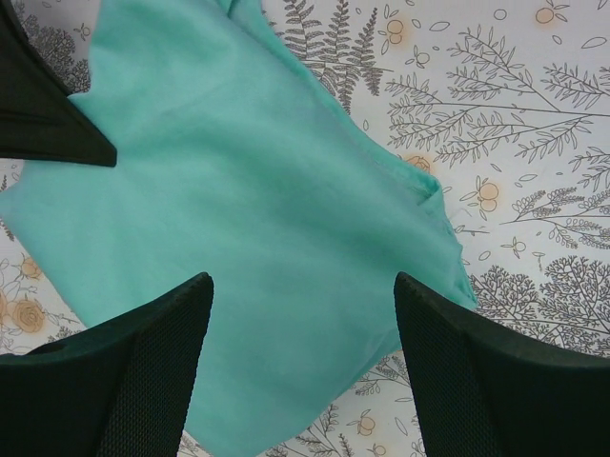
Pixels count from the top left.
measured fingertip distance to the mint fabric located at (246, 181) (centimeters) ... 9.1
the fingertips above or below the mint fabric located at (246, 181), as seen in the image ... below
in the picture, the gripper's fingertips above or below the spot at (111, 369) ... above
